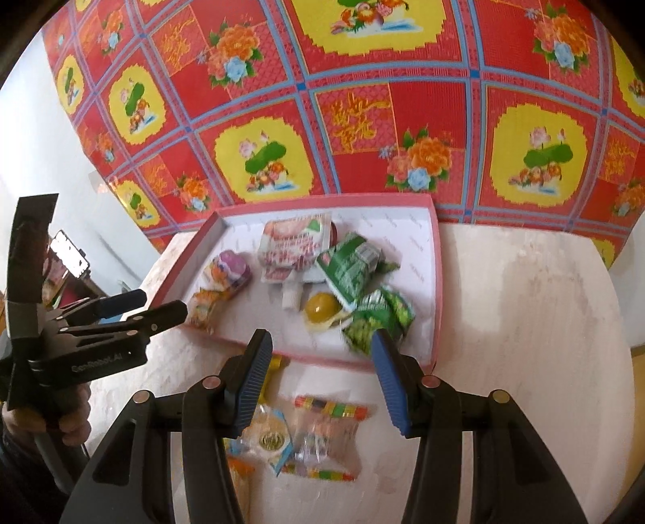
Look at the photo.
Pick the nearer of the spot at (116, 323) and the spot at (220, 269). Answer in JSON.
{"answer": "spot at (116, 323)"}

What's the as-the-crow-flies distance from the spot at (220, 269) to the spot at (331, 81)? Answer in cm. Answer in JSON.
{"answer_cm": 21.5}

What's nearer the camera in this picture, the spot at (249, 435) or the spot at (331, 81)? Answer in JSON.
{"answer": "spot at (249, 435)"}

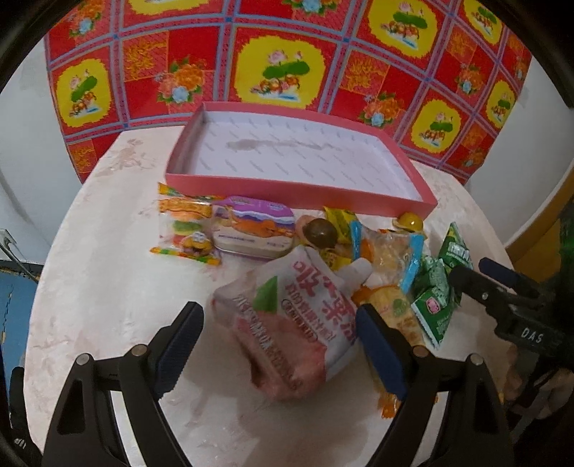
Pick the nearer of the spot at (258, 395) and the spot at (140, 253). Answer in JSON.
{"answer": "spot at (258, 395)"}

What's the as-the-crow-flies distance from the spot at (258, 395) to the spot at (445, 233)? Answer in cm. Answer in JSON.
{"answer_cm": 27.9}

What's nearer the camera in this picture, the spot at (445, 233) or the spot at (343, 398)? Answer in JSON.
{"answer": "spot at (343, 398)"}

